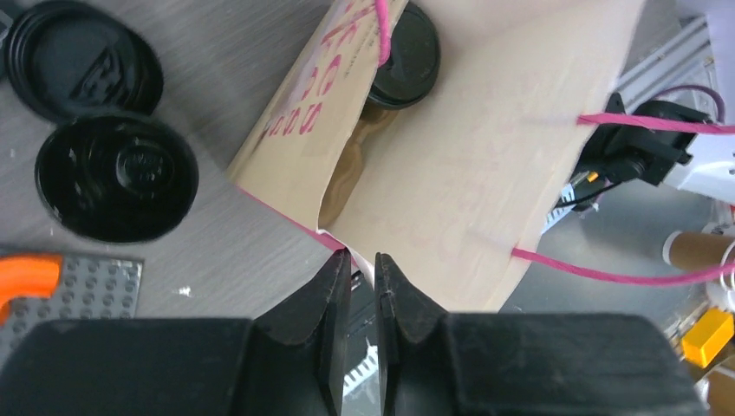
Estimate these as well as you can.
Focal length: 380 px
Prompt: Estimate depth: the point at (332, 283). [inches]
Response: 4.0 in.

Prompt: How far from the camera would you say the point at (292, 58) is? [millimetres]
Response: 384 mm.

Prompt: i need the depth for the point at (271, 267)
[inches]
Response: 16.5 in.

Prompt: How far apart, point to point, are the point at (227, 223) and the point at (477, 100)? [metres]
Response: 0.274 m.

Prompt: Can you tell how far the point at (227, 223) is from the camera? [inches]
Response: 15.4 in.

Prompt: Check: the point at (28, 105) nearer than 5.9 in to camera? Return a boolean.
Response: False

